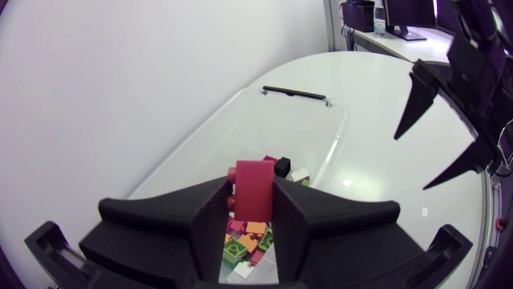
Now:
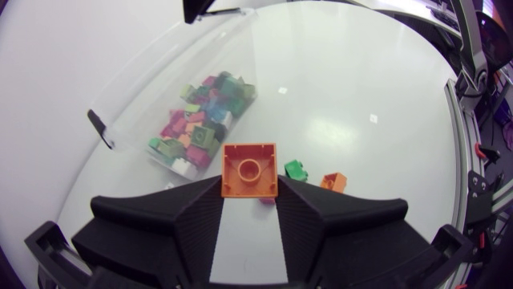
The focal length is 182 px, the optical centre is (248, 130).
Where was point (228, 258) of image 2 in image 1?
out of view
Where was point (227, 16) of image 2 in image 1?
[308, 104]
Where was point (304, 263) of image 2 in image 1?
on the gripper
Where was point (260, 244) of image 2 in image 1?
out of view
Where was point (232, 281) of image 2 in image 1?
out of view
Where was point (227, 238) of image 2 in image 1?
out of view
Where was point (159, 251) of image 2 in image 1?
on the gripper
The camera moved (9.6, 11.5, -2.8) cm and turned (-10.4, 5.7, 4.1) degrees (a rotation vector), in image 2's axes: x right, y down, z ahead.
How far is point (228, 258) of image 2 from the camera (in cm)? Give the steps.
Match in image 1: out of view, so can't triangulate
Estimated depth ~ 21.0 cm
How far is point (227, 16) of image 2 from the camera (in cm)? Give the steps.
Match in image 1: (308, 104)
Lens distortion: too large to triangulate
Estimated depth ~ 27.7 cm
